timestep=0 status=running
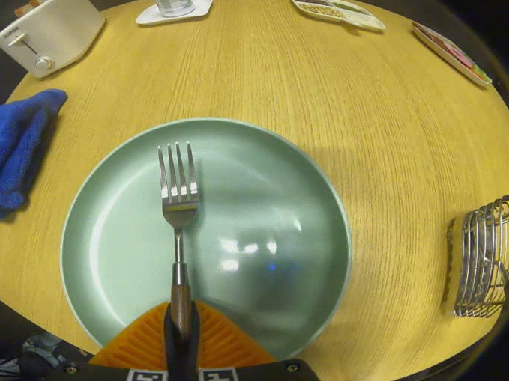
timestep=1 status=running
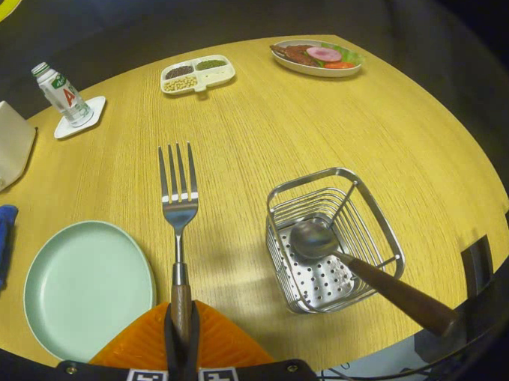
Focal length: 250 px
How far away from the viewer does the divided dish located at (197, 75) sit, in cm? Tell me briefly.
Maybe 48.9 cm.
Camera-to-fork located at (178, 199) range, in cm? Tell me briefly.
Around 15.8 cm.
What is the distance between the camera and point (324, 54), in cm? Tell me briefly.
Maybe 48.5 cm.
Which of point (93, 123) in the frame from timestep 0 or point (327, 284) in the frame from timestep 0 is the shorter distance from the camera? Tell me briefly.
That's point (327, 284) in the frame from timestep 0.
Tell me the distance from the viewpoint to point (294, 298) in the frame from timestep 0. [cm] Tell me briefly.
14.8 cm from the camera.
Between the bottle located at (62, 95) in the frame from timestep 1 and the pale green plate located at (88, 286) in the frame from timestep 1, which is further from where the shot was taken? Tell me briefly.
The more distant is the bottle.
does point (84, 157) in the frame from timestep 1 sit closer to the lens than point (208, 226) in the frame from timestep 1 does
no
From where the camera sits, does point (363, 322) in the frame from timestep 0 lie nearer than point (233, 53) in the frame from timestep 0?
yes
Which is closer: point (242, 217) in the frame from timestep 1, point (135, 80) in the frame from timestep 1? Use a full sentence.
It looks like point (242, 217) in the frame from timestep 1 is nearer.
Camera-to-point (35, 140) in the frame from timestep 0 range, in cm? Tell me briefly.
That's 18.8 cm.
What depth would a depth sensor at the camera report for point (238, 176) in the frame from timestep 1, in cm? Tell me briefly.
Somewhere near 32.1 cm.
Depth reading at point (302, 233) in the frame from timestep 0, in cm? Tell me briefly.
It's roughly 16.5 cm from the lens.
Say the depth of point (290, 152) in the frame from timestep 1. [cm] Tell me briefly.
It's 34.0 cm away.
